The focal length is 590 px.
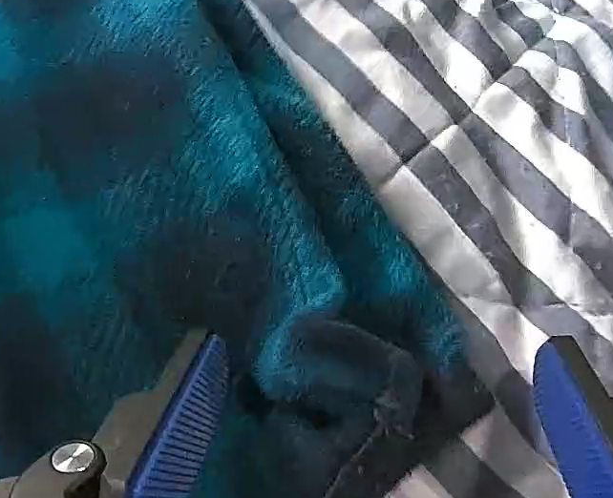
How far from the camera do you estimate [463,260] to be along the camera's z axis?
0.14 metres

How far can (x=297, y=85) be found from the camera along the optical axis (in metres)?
0.15

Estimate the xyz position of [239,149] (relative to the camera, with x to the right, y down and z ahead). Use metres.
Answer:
(-0.016, -0.023, 0.138)

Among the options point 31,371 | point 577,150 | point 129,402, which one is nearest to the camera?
point 129,402

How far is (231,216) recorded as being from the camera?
13.4 cm

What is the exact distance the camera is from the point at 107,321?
4.83 inches

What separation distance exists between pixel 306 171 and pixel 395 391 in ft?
0.19

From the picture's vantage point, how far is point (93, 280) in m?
0.12

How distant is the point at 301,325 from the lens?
0.410 feet

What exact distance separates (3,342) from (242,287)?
0.180ft

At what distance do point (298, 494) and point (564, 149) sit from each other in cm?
11.3

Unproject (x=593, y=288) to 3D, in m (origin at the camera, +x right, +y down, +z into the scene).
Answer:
(0.072, 0.011, 0.136)

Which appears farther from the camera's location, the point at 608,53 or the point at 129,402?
the point at 608,53

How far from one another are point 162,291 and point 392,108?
8.1 centimetres

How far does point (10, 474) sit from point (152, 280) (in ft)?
0.18

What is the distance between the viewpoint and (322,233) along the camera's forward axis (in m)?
0.14

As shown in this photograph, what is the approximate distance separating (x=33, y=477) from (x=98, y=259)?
62mm

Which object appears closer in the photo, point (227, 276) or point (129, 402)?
point (129, 402)

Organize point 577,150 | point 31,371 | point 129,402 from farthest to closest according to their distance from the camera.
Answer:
point 577,150
point 31,371
point 129,402

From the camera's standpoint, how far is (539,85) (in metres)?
0.16

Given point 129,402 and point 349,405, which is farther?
point 349,405

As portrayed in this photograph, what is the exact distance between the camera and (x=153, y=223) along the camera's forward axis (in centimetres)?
13.2

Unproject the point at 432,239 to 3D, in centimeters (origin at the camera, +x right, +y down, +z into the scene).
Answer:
(3.1, -0.2, 14.3)
